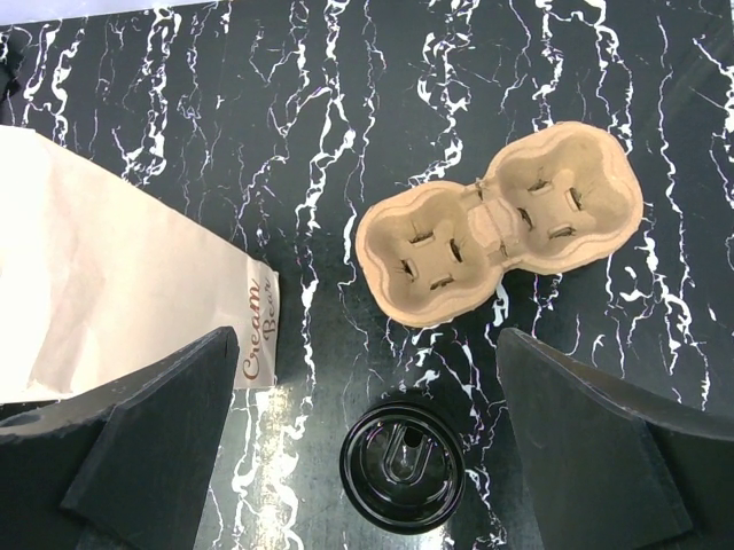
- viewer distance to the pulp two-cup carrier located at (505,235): 0.337 metres
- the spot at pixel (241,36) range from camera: 0.505 metres
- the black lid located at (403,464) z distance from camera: 0.327 metres
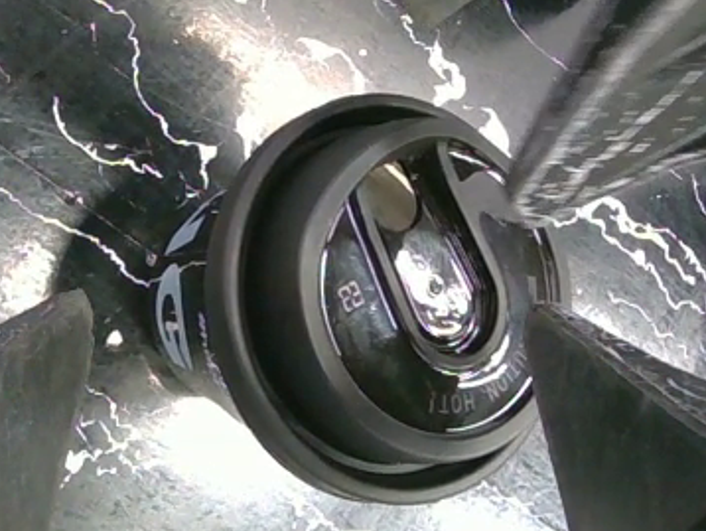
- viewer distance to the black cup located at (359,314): 0.147 metres
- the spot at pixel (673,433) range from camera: 0.093 metres
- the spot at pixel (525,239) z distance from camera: 0.170 metres
